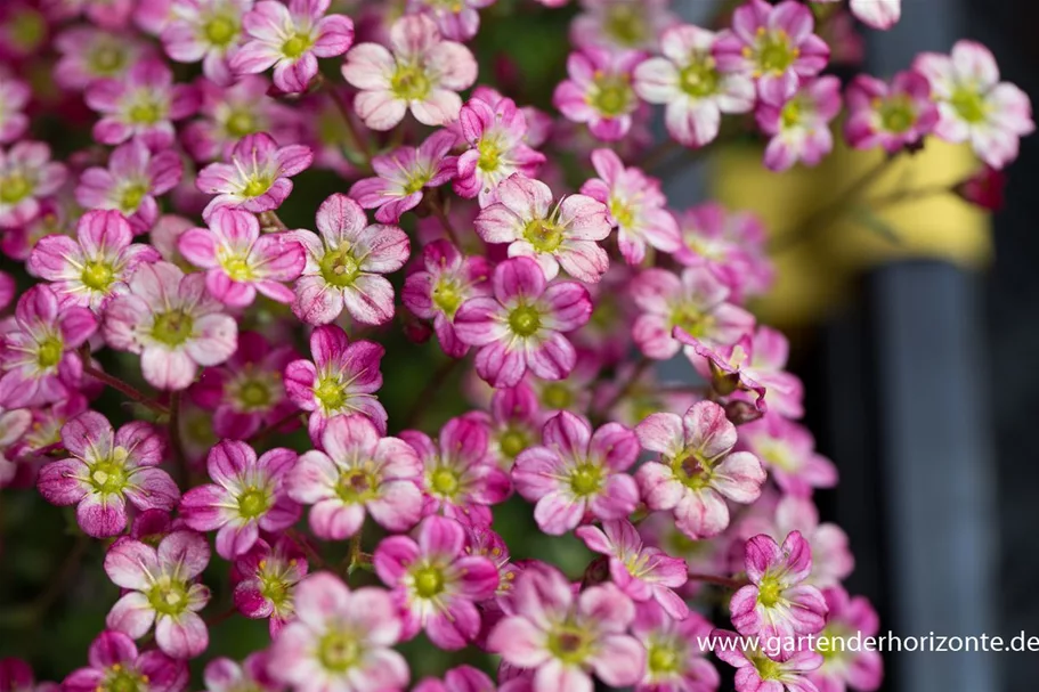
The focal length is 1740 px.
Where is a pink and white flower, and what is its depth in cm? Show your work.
Pixel: (107, 473)
Endpoints: (40, 471), (172, 479)
Size in pixels = sqrt((172 - 40)^2 + (479 - 471)^2) = 132 px
Physical size ≈ 1.5 cm
Distance = focal length * physical size / size in pixels = 1740 * 1.5 / 132 = 19.8 cm
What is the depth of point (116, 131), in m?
0.222
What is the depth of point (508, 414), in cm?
21.0
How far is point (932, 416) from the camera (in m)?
0.259
